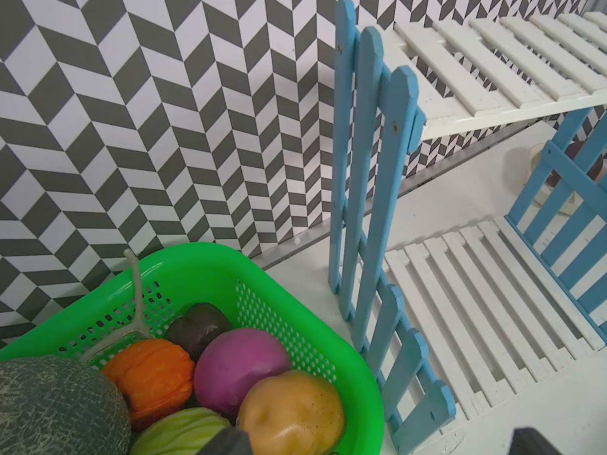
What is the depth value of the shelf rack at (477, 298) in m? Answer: 0.410
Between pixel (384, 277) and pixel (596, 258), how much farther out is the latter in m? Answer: 0.104
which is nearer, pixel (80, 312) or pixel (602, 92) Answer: pixel (602, 92)
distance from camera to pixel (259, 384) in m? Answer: 0.261
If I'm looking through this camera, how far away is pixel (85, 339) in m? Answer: 0.307
